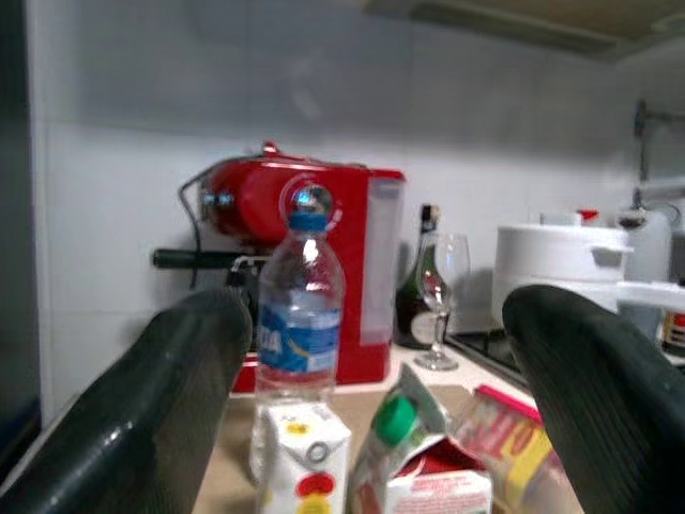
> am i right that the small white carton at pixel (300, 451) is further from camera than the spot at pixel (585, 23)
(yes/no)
No.
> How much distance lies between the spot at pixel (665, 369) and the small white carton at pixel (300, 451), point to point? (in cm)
18.6 centimetres.
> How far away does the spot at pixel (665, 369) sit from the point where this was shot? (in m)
0.061 metres.
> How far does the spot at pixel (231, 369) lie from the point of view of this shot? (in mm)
86 millimetres.
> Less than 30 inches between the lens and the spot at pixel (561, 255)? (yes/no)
Yes.
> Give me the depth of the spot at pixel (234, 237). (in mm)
526 millimetres.
